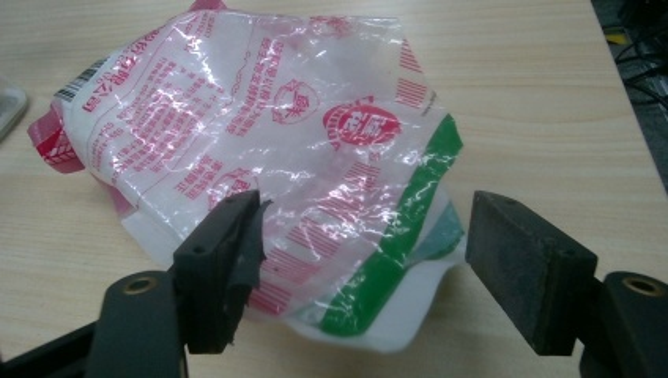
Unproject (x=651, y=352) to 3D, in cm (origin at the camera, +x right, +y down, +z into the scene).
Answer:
(4.6, 2.3, 5.0)

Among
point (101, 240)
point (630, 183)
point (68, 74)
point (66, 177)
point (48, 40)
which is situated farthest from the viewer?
point (48, 40)

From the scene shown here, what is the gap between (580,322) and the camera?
0.220ft

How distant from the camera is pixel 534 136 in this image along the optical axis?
157 millimetres

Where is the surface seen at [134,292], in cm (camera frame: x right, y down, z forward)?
(-3.6, 1.9, 6.2)

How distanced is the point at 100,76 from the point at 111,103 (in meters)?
0.020

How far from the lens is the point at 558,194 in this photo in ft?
0.459

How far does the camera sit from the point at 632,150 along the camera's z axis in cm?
14.5

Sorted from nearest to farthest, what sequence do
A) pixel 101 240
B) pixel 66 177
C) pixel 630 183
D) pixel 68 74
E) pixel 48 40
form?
1. pixel 630 183
2. pixel 101 240
3. pixel 66 177
4. pixel 68 74
5. pixel 48 40

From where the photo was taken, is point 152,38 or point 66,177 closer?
point 152,38

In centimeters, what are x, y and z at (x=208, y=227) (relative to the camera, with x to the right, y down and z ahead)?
(-2.7, 0.8, 7.6)

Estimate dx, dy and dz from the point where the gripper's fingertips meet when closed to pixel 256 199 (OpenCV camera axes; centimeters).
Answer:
(-3.0, -0.6, -1.7)

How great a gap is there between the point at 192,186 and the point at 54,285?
92mm

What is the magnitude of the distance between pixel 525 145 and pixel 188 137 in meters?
0.148

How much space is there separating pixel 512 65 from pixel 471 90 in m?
0.029

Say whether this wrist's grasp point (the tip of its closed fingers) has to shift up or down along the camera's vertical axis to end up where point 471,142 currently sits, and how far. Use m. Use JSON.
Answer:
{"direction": "up", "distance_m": 0.031}

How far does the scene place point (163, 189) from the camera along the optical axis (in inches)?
5.15

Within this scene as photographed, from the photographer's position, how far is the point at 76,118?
150 mm

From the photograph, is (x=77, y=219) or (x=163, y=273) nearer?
(x=163, y=273)

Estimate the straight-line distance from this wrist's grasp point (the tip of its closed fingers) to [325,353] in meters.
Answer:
0.052

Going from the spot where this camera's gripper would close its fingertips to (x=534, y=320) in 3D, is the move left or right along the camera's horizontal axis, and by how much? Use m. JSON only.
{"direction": "right", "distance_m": 0.033}

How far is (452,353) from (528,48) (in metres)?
0.167

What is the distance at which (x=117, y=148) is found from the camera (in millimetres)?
139

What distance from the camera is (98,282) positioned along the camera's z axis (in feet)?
0.505

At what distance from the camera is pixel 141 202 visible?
0.424 feet

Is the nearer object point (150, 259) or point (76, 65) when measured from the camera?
point (150, 259)
